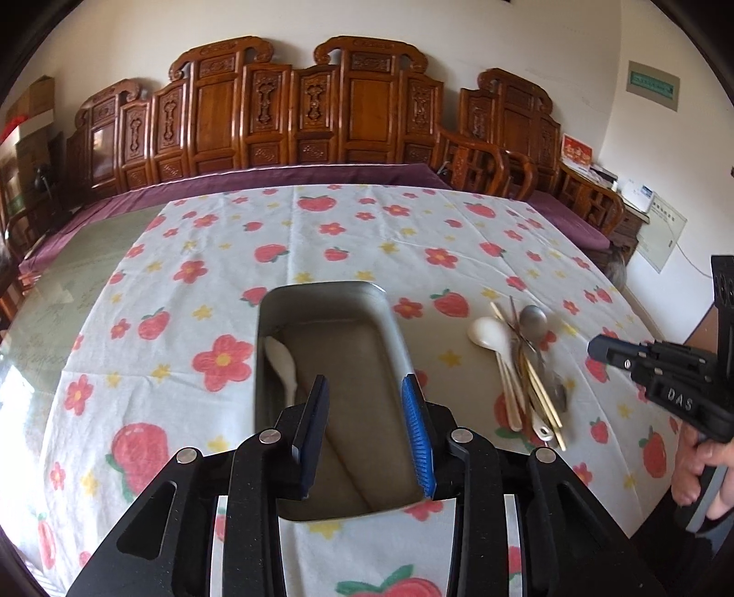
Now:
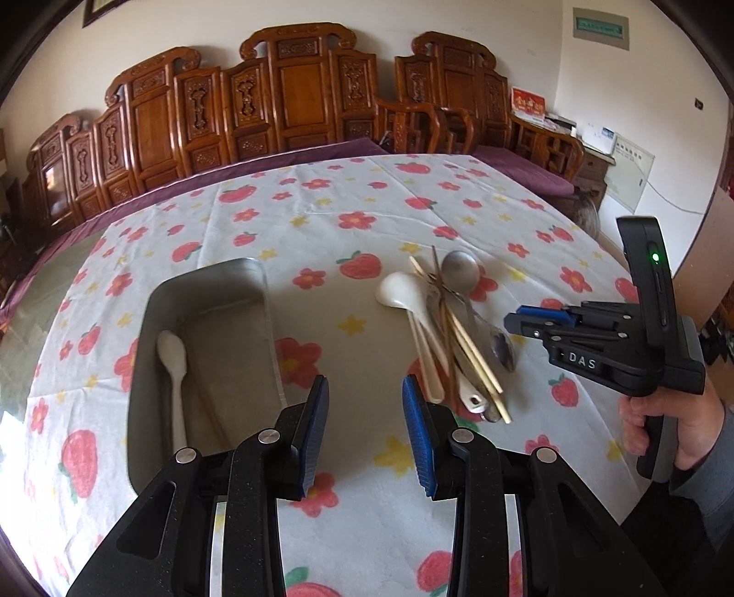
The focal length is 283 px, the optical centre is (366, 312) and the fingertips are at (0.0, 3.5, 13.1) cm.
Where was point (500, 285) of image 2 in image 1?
[558, 338]
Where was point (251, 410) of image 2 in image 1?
[368, 427]
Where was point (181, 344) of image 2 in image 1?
[289, 354]
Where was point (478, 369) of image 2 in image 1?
[544, 407]
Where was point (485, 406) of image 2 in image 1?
[551, 436]
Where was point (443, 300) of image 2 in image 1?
[521, 347]
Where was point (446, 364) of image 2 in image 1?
[522, 401]
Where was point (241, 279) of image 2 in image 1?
[356, 301]
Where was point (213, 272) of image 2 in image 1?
[330, 288]
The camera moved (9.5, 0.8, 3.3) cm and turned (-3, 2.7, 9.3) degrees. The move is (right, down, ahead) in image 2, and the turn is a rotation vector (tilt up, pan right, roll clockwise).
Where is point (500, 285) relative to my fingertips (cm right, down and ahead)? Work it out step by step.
Match in image 1: (558, 338)
Lens distortion: too large to triangulate
Depth: about 30.4 cm
Right of the camera: about 15.7 cm
Down from the camera: about -3.2 cm
From the fingertips = (right, down, depth) - fingertips = (15.7, -3.2, 30.4) - (0.0, 3.5, 13.1) = (15.7, -6.7, 17.3) cm
Between the fingers? no
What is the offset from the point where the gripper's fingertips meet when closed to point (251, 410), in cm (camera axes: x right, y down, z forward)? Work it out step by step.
Match in image 1: (368, 427)
Lens distortion: too large to triangulate
Depth: about 20.0 cm
Right of the camera: about -9.1 cm
Down from the camera: about 7.7 cm
From the fingertips = (right, down, depth) - fingertips = (-9.1, 7.7, 20.0) - (0.0, 3.5, 13.1) = (-9.1, 4.2, 6.9) cm
Between the fingers? no
